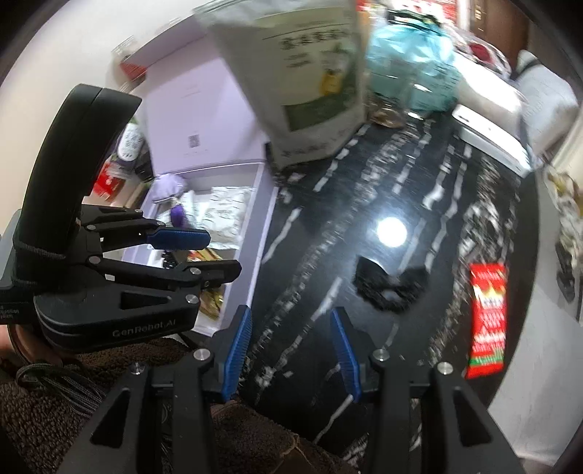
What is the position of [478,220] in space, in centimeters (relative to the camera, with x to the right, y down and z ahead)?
(27.5, -5.4, 23.8)

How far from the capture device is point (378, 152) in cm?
32.0

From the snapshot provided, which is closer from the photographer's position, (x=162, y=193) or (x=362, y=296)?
(x=362, y=296)

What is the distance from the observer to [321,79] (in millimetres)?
208

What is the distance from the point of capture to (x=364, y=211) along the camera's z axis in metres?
0.290

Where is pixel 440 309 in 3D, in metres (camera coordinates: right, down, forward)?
(0.181, 0.062, 0.219)

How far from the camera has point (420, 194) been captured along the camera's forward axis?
27.6 cm

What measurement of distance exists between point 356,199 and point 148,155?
0.407 m

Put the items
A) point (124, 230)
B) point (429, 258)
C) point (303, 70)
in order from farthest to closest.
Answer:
point (429, 258)
point (303, 70)
point (124, 230)

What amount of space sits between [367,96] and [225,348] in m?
0.398

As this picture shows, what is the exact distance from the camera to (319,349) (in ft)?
0.802

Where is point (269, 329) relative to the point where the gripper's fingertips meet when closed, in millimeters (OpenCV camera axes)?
(-24, 53, 139)

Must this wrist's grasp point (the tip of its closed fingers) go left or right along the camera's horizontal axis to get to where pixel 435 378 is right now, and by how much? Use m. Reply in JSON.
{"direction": "right", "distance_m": 0.054}

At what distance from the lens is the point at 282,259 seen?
0.299 meters

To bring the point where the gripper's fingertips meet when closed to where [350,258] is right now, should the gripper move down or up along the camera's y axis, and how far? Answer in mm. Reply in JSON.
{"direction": "up", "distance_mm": 35}

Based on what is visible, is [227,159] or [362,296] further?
[227,159]

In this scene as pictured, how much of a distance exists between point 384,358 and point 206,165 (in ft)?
1.146

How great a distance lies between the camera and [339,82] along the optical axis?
8.75 inches

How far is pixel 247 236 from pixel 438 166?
316mm

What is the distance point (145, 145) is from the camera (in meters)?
0.351

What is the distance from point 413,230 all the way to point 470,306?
0.414ft

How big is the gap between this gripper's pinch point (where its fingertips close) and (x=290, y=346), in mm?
143

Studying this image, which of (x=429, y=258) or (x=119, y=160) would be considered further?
(x=119, y=160)

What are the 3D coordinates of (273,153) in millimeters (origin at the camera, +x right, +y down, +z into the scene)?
(-22, -155, 312)

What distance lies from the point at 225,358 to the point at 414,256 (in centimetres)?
25.6

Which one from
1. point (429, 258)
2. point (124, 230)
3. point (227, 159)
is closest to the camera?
point (124, 230)

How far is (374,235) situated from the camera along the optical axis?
10.82 inches
